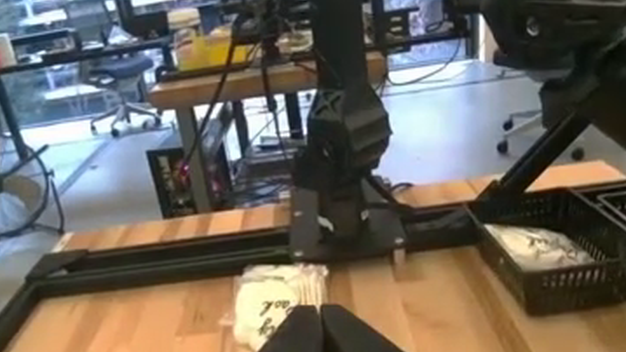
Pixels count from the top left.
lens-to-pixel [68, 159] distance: 13.4 feet
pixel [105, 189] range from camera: 11.0 feet
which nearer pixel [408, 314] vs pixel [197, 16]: pixel [408, 314]
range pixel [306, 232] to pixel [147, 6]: 11.9 feet
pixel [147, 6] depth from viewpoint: 12.7 feet
